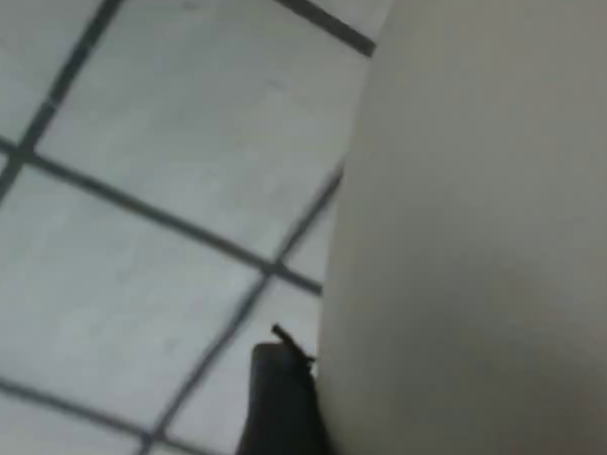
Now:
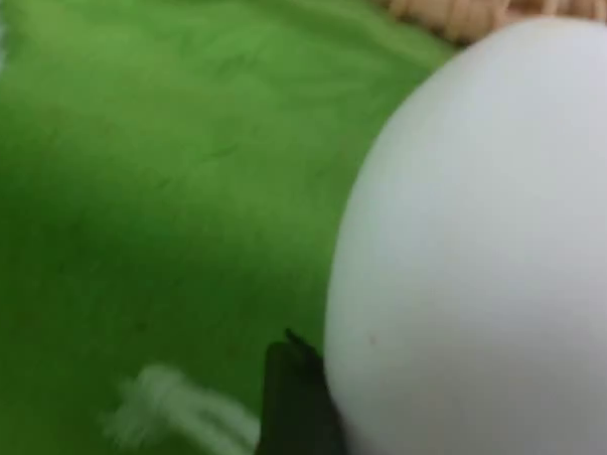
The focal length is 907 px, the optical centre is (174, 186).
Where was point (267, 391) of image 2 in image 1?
on the gripper
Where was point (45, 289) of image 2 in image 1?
out of view
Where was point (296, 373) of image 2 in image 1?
on the gripper
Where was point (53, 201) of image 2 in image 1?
out of view
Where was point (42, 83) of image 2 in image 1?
out of view
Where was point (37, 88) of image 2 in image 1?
out of view
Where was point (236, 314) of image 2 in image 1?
out of view
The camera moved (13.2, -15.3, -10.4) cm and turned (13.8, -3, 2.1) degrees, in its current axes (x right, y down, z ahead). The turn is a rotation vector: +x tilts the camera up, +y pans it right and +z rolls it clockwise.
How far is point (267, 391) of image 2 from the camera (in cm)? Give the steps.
Match in image 1: it moves with the camera, so can't triangulate
Depth by eye: about 10.1 cm
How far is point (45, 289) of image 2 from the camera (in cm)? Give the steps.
Match in image 1: out of view, so can't triangulate
Depth by eye: about 22.4 cm
